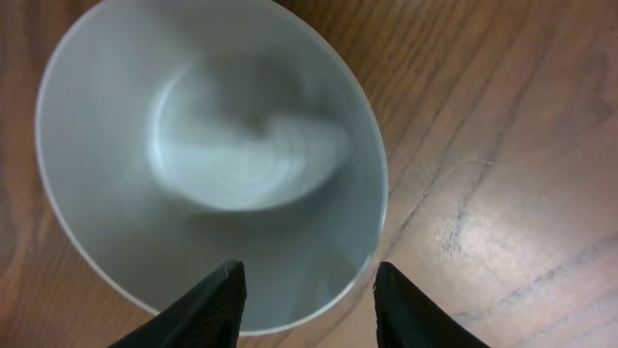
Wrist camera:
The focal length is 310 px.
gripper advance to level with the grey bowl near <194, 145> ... 6.6 cm
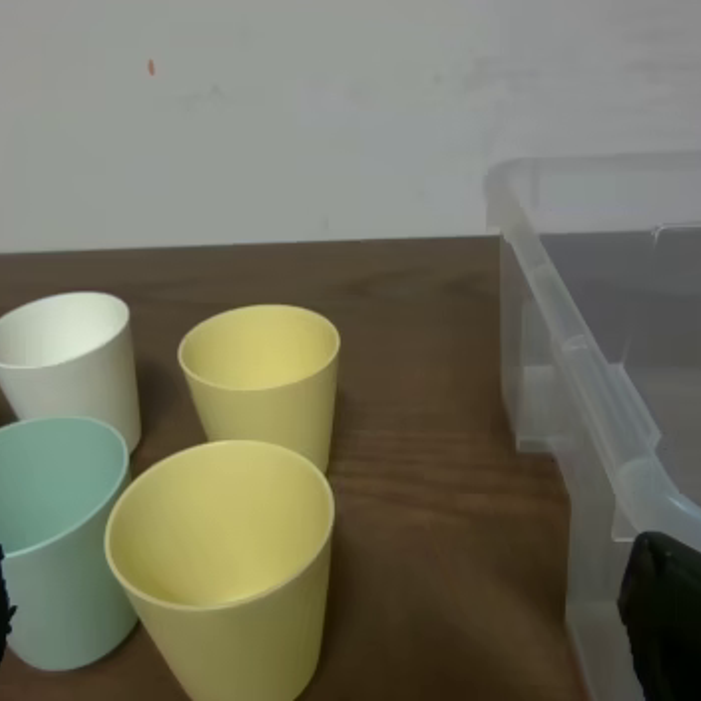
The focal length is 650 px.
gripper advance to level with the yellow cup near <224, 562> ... 12.6 cm
